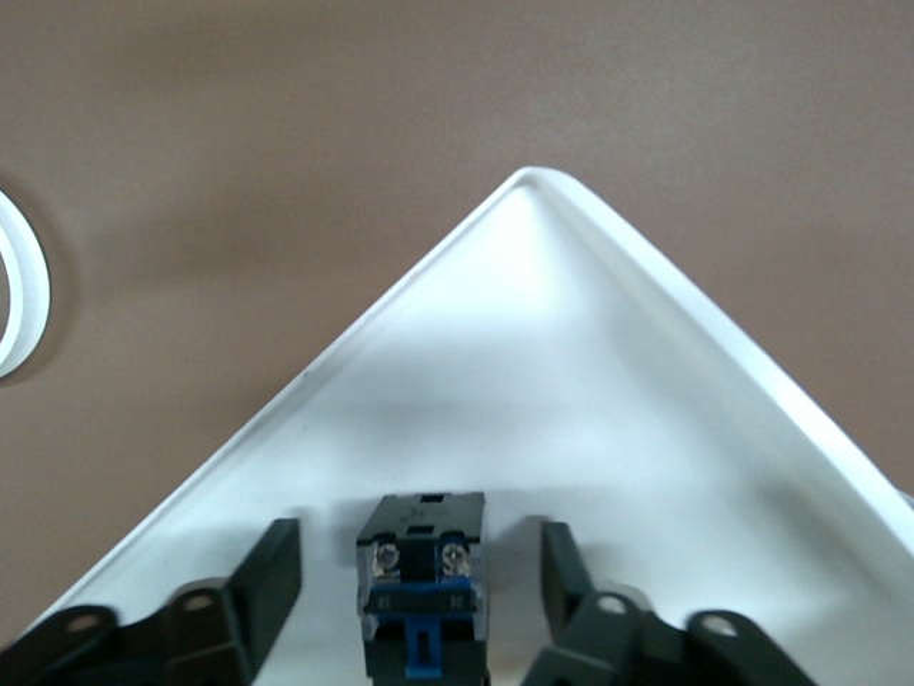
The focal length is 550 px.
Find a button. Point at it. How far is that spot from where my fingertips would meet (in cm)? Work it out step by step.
Where the fingertips would meet: at (424, 546), depth ≈ 16.4 cm
Button: at (422, 592), depth ≈ 12.7 cm
Forward = object depth - fingertip depth = 12.7 - 16.4 = -3.7 cm
Right of the fingertips ≈ 0.2 cm
Down from the fingertips ≈ -0.3 cm
Distance = √(forward² + right² + down²) = √((-3.7)² + 0.2² + (-0.3)²) = 3.7 cm
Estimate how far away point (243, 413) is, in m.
0.384
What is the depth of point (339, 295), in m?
0.365
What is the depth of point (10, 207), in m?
0.362
